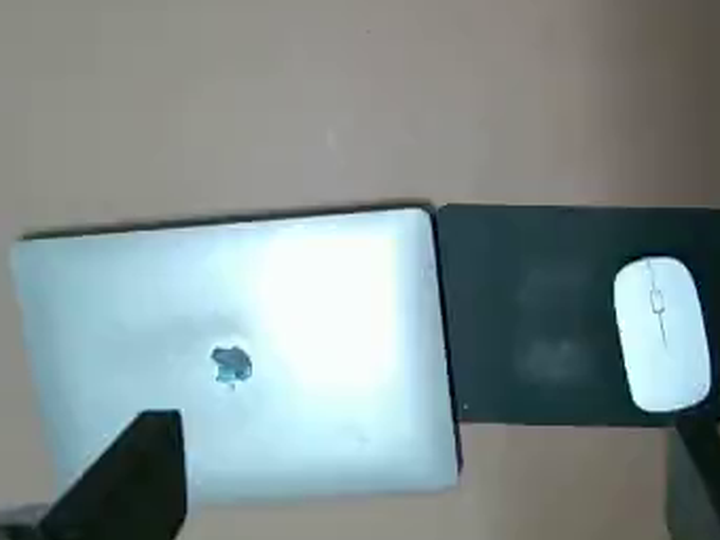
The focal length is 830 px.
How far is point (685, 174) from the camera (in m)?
0.567
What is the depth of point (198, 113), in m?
0.573
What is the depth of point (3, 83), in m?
0.575
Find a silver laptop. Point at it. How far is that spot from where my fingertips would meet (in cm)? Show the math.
Where the fingertips would meet: at (432, 424), depth ≈ 15.6 cm
Silver laptop: at (291, 335), depth ≈ 59.0 cm
Forward = object depth - fingertip depth = 59.0 - 15.6 = 43.4 cm
Right of the fingertips ≈ -12.4 cm
Down from the fingertips ≈ 7.7 cm
Distance = √(forward² + right² + down²) = √(43.4² + (-12.4)² + 7.7²) = 45.8 cm
